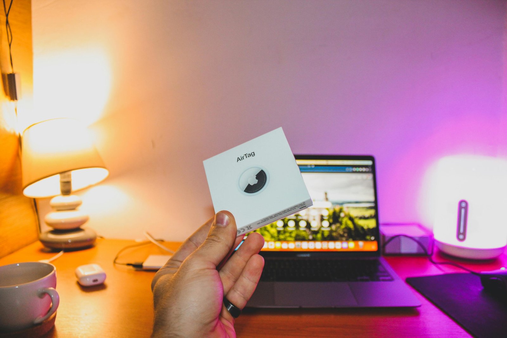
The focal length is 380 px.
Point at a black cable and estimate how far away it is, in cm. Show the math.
Location: (430, 254)
Endpoints: (390, 238), (478, 275)
Size in the image = √((478 − 390)² + (275 − 238)²) = 95 px
Physical size ≈ 18.0 cm
Distance = focal length × physical size ÷ size in the image = 380 × 18.0 ÷ 95 = 72.0 cm
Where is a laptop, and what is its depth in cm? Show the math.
Location: (330, 245)
Endpoints: (318, 307), (347, 156)
Size in the image = √((347 − 318)² + (307 − 156)²) = 154 px
Physical size ≈ 27.8 cm
Distance = focal length × physical size ÷ size in the image = 380 × 27.8 ÷ 154 = 68.6 cm
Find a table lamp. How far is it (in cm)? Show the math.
Location: (60, 177)
Endpoints: (54, 119), (71, 248)
Size in the image = √((71 − 54)² + (248 − 119)²) = 130 px
Physical size ≈ 24.8 cm
Distance = focal length × physical size ÷ size in the image = 380 × 24.8 ÷ 130 = 72.5 cm
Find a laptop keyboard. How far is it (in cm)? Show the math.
Location: (324, 271)
Endpoints: (262, 271), (388, 272)
Size in the image = √((388 − 262)² + (272 − 271)²) = 126 px
Physical size ≈ 21.1 cm
Distance = focal length × physical size ÷ size in the image = 380 × 21.1 ÷ 126 = 63.6 cm
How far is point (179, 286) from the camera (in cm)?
45.3
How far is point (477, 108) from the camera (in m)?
0.756
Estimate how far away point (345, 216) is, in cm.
70.5
